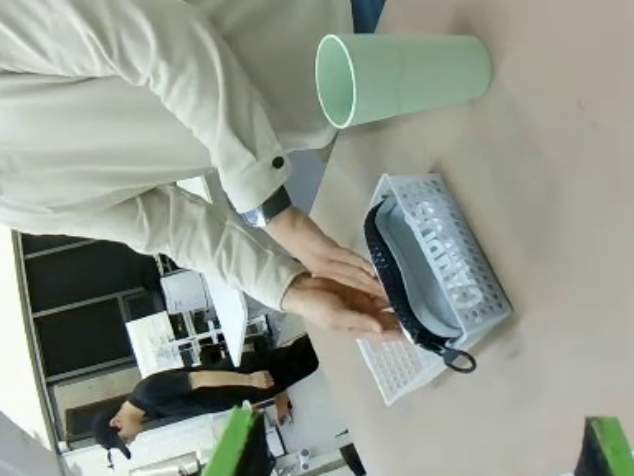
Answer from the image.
Is the pale green cup located at x=372, y=78's width under 10 centimetres? True or false?
True.

So how long's the pale green cup located at x=372, y=78, in cm? Round it. Just the number.
16

camera to the pale green cup located at x=372, y=78 distance pls
Answer in cm. Round it. Just the number.
47

